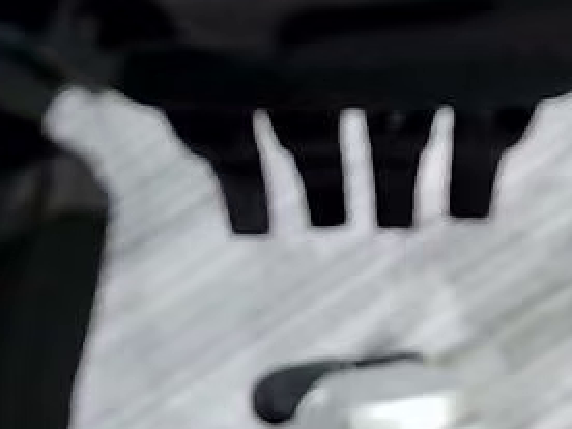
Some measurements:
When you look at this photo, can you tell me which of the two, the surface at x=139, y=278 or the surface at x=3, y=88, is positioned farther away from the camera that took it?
the surface at x=139, y=278
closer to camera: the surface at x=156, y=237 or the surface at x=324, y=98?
the surface at x=324, y=98
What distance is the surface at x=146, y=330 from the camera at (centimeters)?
about 73.0 cm
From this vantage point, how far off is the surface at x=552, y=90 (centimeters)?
about 7.4 cm
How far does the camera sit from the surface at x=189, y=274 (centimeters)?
about 72.2 cm
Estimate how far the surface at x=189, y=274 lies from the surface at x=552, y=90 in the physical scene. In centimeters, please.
about 66.8 cm
